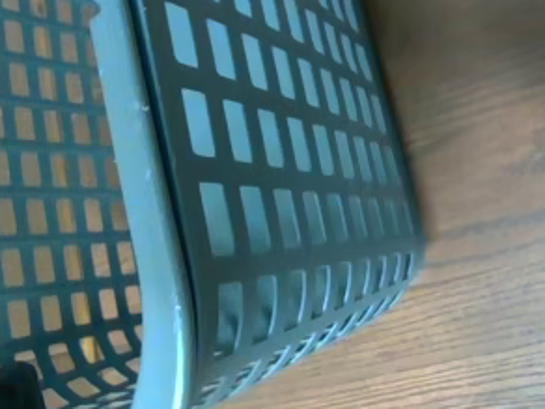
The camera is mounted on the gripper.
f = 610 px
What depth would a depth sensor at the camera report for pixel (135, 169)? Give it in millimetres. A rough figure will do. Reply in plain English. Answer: Maybe 172 millimeters.
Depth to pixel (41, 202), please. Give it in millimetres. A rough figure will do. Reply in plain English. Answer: Estimated at 391 millimeters.
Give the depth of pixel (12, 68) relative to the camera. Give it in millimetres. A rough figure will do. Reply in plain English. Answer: 405 millimeters, roughly.
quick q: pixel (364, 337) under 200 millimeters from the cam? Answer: no
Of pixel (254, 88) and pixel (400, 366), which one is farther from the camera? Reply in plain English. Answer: That's pixel (400, 366).
